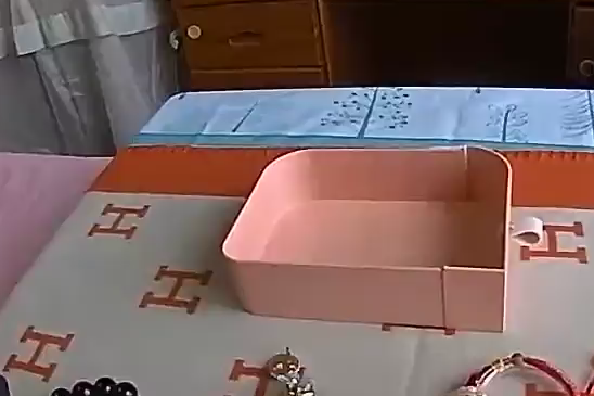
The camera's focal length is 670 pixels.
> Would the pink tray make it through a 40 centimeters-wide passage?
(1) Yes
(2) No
(1) Yes
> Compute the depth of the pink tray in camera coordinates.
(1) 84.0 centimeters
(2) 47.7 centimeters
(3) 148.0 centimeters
(2) 47.7 centimeters
